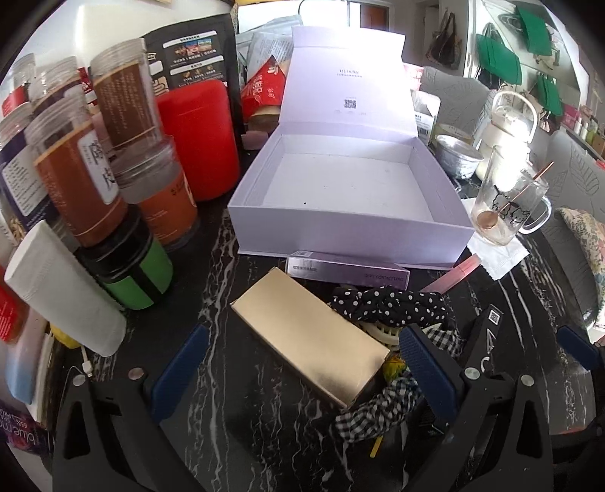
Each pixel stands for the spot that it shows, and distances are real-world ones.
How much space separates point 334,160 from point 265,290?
26.5cm

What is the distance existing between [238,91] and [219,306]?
341 millimetres

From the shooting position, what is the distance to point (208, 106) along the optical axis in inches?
8.01

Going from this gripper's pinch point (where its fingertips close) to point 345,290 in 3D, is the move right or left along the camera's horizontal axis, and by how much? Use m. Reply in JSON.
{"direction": "right", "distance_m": 0.029}

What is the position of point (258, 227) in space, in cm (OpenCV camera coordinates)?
(-3.7, -2.5, 19.8)

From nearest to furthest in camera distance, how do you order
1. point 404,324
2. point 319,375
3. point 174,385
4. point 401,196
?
1. point 174,385
2. point 319,375
3. point 404,324
4. point 401,196

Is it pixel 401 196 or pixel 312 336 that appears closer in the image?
pixel 312 336

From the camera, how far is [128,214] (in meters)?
0.16

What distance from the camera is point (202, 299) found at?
0.20 meters

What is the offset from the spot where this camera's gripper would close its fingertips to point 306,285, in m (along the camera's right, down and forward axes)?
(0.005, -0.009, 0.072)

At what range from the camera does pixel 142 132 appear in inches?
6.07

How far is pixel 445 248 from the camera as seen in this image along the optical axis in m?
0.18

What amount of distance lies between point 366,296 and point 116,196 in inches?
8.10

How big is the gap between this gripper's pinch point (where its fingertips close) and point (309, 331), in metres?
0.01

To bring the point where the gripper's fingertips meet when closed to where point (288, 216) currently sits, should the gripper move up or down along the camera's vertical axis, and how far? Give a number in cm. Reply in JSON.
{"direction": "up", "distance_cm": 6.7}

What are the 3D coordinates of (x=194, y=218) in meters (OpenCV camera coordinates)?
(-0.121, -0.043, 0.242)

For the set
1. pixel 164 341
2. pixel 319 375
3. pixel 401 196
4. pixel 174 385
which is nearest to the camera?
pixel 174 385

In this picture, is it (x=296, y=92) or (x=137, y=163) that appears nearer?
(x=137, y=163)

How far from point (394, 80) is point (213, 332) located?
0.47 m

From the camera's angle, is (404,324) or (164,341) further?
(164,341)

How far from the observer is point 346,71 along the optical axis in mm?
317

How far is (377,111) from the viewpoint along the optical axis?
0.31m

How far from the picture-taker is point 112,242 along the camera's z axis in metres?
0.14

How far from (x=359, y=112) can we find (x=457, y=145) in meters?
0.21

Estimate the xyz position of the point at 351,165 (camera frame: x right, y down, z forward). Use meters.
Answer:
(0.077, -0.138, 0.331)

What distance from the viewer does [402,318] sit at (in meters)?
0.14

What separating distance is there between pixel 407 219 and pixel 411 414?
151 millimetres
